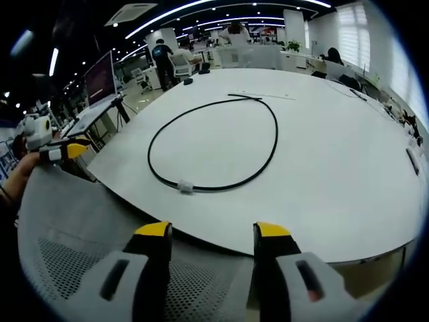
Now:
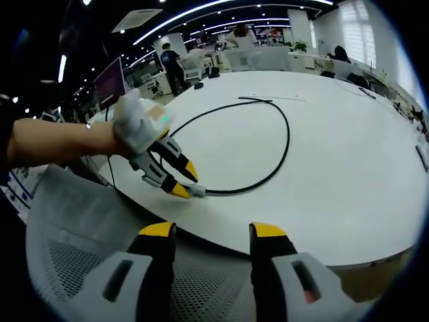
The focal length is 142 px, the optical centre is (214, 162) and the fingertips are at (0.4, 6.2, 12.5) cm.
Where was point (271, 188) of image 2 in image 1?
[258, 185]
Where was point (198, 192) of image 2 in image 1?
[185, 188]
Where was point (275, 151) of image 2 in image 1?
[262, 148]
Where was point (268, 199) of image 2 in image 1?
[256, 196]
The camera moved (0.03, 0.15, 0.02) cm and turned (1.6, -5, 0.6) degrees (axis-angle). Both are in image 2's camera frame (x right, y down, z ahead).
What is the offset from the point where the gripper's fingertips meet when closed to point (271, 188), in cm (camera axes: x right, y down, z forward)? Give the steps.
Same point in image 1: (258, 185)
Lens distortion: small
With the camera's turn undone = (258, 185) rotated by (-1.6, 5, -0.6) degrees = (273, 189)
Disparity in x = 273 - 271 = 2 px, too small to triangulate
Depth by eye ≈ 24.8 cm
Right of the camera ≈ 10.7 cm
Down from the camera ≈ 5.0 cm
From the fingertips = (right, down, depth) - fingertips = (10.7, 5.0, 24.8) - (0.4, 6.2, 12.5) = (10.3, -1.2, 12.3) cm
Between the fingers? no
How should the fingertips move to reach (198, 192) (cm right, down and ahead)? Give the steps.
Same point in image 1: (185, 188)
Lens distortion: small
With the camera's turn undone = (185, 188) rotated by (-1.6, 5, -0.6) degrees = (198, 192)
Disparity in x = 198 - 198 = 0 px, too small to triangulate
Depth by eye ≈ 27.1 cm
Right of the camera ≈ -3.2 cm
Down from the camera ≈ 5.8 cm
From the fingertips = (right, down, depth) - fingertips = (-3.2, 5.8, 27.1) - (0.4, 6.2, 12.5) = (-3.6, -0.4, 14.6) cm
Between the fingers? no
